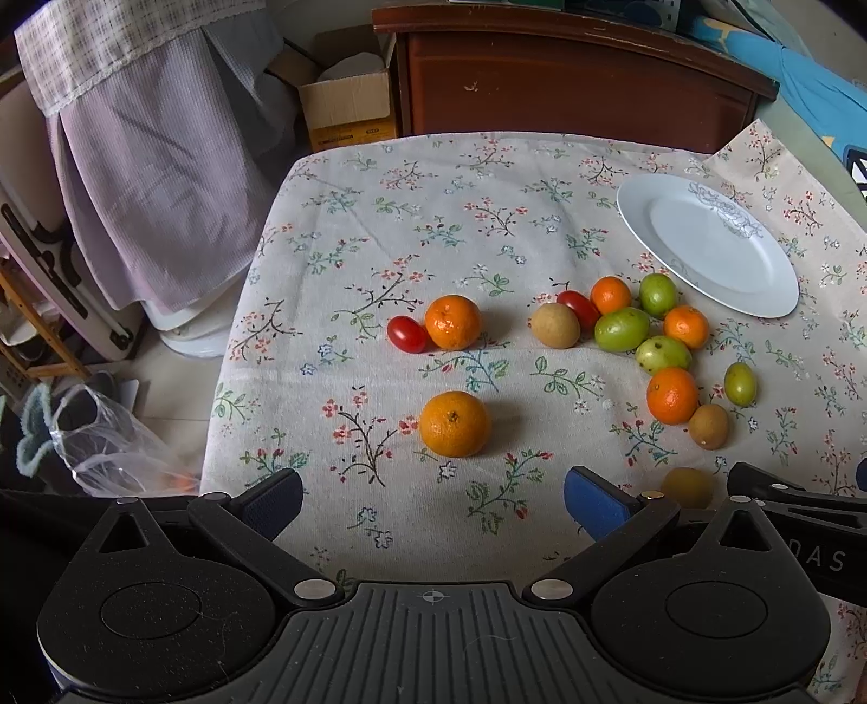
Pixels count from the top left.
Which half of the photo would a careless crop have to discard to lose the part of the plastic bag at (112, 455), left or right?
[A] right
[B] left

B

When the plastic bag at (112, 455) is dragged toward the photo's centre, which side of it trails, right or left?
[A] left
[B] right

A

